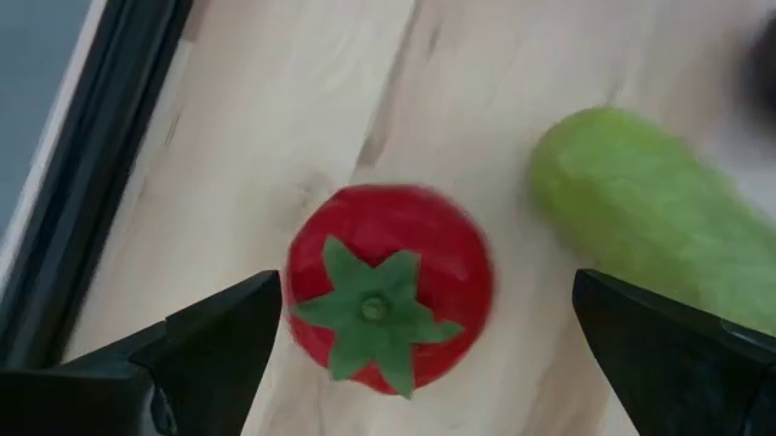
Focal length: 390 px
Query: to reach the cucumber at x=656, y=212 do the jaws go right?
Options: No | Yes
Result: Yes
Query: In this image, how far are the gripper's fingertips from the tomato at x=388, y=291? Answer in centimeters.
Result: 1.2 cm
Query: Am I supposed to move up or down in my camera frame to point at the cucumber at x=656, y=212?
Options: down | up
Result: up
